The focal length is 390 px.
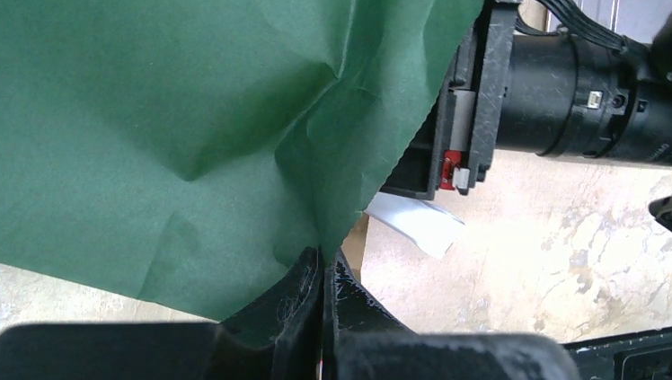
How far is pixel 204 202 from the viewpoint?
0.196 meters

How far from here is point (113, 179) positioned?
0.638 ft

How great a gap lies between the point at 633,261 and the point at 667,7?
0.852 feet

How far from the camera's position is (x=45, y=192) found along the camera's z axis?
0.637 feet

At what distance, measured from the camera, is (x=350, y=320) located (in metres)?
0.078

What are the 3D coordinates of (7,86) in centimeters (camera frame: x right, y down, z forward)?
(-15.3, -4.8, 18.2)

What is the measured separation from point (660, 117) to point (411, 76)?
0.119 m

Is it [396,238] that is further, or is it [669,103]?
[396,238]

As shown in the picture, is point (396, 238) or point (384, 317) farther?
point (396, 238)

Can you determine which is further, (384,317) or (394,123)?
(394,123)

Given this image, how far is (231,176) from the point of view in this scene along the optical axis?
0.636ft

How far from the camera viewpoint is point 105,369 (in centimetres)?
3.1

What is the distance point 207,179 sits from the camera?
196mm

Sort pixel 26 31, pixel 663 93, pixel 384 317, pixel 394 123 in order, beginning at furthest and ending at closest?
pixel 26 31, pixel 663 93, pixel 394 123, pixel 384 317

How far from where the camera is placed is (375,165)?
0.123 meters

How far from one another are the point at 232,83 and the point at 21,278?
0.197 m

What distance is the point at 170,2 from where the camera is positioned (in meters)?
0.174

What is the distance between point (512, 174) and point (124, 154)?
0.997 ft

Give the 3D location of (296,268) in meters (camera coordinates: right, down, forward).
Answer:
(-0.012, 0.023, 0.116)

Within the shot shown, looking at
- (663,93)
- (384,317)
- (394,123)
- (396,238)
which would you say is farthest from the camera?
(396,238)

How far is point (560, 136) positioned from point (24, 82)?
25.0 cm

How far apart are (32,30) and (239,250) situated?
13.8 cm

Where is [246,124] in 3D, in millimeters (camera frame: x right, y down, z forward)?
(-43, -31, 186)
